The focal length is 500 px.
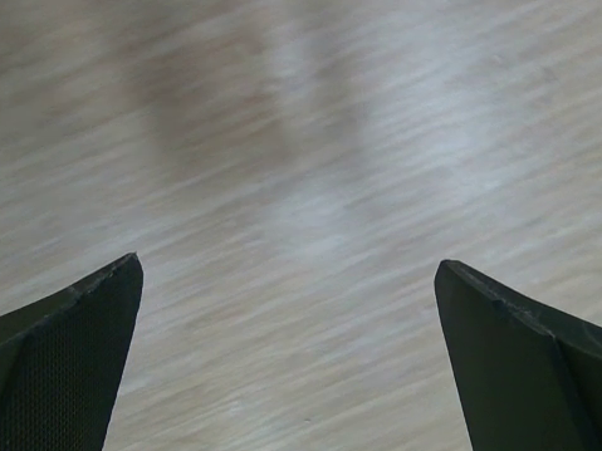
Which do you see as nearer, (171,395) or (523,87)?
(523,87)

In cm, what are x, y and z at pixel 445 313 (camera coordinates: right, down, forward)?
(4.2, 2.6, 14.5)

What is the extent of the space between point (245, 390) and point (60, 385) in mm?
158

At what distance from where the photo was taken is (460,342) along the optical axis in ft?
0.43

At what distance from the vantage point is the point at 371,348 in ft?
0.82

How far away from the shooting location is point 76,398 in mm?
107

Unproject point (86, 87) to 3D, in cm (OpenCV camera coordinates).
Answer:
(-8.0, -5.2, 18.2)

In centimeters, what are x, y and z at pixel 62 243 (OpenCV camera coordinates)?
(-9.9, 0.7, 20.5)

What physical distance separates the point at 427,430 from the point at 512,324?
0.20m

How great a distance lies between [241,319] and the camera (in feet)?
0.76

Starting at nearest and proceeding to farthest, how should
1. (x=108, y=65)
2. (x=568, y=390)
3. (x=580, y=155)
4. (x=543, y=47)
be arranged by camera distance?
(x=568, y=390) → (x=108, y=65) → (x=543, y=47) → (x=580, y=155)

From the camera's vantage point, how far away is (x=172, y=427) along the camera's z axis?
252 millimetres

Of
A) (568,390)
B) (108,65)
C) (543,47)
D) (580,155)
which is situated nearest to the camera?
(568,390)

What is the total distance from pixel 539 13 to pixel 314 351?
18.1 centimetres

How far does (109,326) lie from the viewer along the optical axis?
5.00 inches

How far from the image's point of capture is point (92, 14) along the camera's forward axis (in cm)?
17.3

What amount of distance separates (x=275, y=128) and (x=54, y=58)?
8.5 centimetres

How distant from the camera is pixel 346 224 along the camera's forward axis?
22.1cm

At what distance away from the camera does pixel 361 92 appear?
0.651ft

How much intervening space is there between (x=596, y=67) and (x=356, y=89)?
0.11m

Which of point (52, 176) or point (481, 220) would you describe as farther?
point (481, 220)

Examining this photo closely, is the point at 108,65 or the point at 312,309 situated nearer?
the point at 108,65

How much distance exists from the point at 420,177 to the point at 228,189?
0.276ft
